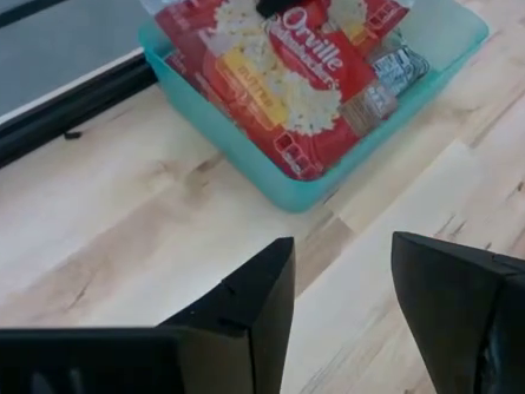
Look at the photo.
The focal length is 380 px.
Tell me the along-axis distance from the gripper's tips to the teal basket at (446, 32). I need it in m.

0.320 metres

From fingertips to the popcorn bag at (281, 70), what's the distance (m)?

0.216 metres

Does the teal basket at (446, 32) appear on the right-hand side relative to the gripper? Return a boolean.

true

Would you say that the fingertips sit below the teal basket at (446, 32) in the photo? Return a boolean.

true

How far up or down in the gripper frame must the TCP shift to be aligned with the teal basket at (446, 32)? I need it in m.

up: 0.070 metres

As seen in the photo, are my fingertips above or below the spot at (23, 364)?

above

